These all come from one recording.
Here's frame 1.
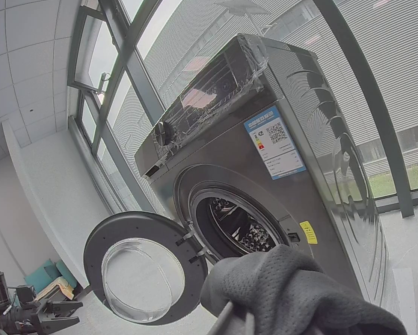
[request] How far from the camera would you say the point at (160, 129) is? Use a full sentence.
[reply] The point at (160, 129) has a depth from the camera of 48.9 centimeters.
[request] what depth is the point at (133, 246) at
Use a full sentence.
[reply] The point at (133, 246) is at a depth of 62.3 centimeters.
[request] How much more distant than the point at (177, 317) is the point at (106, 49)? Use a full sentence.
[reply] The camera's distance to the point at (106, 49) is greater than its distance to the point at (177, 317) by 140.1 centimeters.
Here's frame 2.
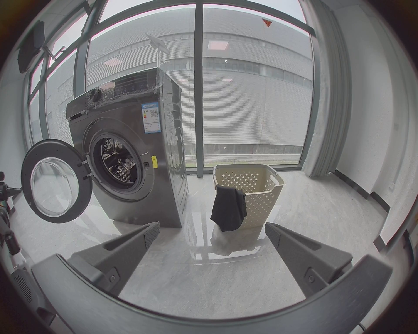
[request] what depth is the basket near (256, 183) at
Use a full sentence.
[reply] From the viewpoint of this photo, the basket near (256, 183) is 77.7 centimeters away.
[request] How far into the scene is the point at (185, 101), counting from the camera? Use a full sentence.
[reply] The point at (185, 101) lies at roughly 96.8 centimeters from the camera.
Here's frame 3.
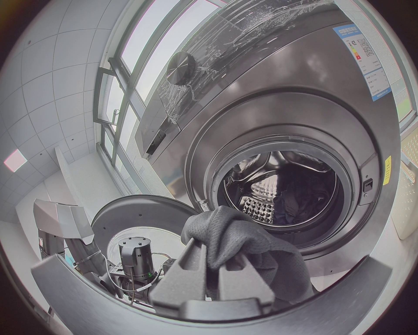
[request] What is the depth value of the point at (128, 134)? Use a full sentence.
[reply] The photo places the point at (128, 134) at a depth of 177.4 centimeters.
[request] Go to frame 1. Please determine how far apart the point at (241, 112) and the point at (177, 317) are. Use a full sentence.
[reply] The Euclidean distance from the point at (241, 112) to the point at (177, 317) measures 75.4 centimeters.
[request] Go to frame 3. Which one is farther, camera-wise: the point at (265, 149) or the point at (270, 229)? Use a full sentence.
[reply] Out of the point at (265, 149) and the point at (270, 229), the one further from the camera is the point at (270, 229).
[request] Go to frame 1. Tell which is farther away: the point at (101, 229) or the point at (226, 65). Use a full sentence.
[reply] When the point at (101, 229) and the point at (226, 65) are compared by camera distance, the farther is the point at (101, 229).
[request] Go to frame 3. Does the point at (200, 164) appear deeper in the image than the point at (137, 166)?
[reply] no
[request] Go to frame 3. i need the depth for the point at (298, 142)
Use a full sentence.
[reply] The distance from the camera to the point at (298, 142) is 13.4 centimeters.
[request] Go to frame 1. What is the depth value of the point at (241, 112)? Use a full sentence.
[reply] The estimated depth of the point at (241, 112) from the camera is 31.4 centimeters.
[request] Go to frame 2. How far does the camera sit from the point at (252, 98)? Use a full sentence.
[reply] The camera is separated from the point at (252, 98) by 103.5 centimeters.
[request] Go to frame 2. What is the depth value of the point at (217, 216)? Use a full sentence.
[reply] The z-distance from the camera to the point at (217, 216) is 55.1 centimeters.
